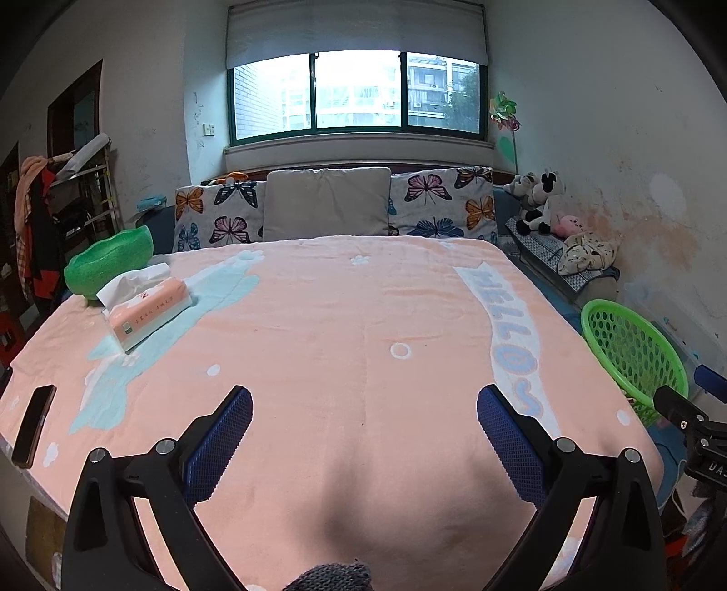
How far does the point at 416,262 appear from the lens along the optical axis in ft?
1.765

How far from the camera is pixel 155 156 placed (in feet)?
3.781

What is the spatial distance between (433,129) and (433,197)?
1086 mm

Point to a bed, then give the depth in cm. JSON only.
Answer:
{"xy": [363, 318], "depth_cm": 38.4}

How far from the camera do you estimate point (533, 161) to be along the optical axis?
126.4cm

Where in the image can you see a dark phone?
[34, 425]

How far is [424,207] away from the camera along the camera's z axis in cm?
118.9

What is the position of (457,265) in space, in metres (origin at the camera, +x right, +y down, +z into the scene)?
(0.189, -0.088, 0.529)

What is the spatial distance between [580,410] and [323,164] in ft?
6.374

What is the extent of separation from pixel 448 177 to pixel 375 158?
839 millimetres

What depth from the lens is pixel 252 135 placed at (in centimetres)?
176.7

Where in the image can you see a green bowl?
(109, 261)

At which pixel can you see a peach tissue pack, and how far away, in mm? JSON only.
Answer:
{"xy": [145, 309], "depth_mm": 339}

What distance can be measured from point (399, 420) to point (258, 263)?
1.457 feet

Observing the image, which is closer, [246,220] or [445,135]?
[246,220]

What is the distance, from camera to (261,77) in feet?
4.988

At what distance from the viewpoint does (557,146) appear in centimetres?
103.9

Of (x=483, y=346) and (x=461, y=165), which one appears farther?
(x=461, y=165)

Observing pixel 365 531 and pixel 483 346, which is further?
pixel 483 346

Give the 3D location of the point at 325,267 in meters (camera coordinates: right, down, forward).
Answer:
(-0.070, -0.079, 0.526)

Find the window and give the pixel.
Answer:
(359,91)

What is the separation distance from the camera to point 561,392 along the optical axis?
0.251 meters

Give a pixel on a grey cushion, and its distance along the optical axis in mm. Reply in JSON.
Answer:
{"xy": [327, 202], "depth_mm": 1174}
